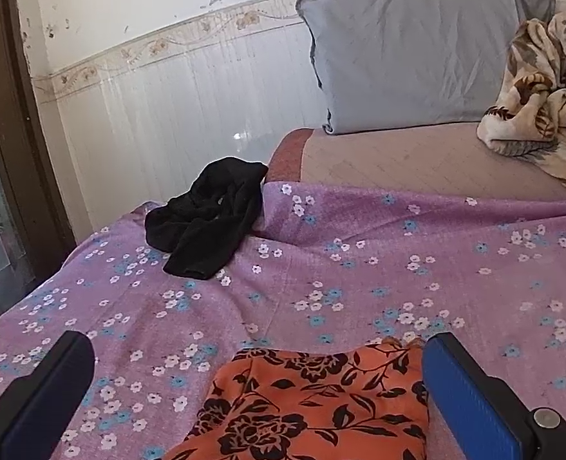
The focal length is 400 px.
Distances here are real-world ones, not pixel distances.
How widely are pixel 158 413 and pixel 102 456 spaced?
0.094 meters

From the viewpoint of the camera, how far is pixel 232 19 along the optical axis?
3.362 feet

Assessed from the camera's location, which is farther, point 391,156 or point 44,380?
point 391,156

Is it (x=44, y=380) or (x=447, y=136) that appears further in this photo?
(x=447, y=136)

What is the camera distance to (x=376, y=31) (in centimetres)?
85.5

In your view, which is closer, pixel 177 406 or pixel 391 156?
pixel 177 406

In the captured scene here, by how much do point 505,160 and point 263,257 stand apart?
1.810 ft

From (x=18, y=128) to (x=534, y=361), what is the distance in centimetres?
152.5

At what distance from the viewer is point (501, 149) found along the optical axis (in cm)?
72.2

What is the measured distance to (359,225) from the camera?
2.688 feet

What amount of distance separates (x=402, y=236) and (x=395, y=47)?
0.452m

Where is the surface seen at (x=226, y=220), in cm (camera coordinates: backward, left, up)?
(-87.6, 12.5, 2.0)

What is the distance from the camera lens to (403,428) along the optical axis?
32.4 cm

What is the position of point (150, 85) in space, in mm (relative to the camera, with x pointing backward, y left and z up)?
(-1164, 421, 466)

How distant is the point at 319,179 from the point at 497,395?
78.1 centimetres

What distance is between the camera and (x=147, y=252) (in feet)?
2.998

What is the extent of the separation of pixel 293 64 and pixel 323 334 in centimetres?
77.8

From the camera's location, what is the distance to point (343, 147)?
2.906ft

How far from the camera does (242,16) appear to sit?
3.324 feet

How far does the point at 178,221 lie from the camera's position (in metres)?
0.865

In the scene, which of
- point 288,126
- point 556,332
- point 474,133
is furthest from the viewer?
point 288,126

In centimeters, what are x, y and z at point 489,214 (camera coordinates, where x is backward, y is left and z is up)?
(-71.6, -41.5, 2.7)

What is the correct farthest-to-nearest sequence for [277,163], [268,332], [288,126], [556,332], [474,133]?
[288,126] → [277,163] → [474,133] → [268,332] → [556,332]
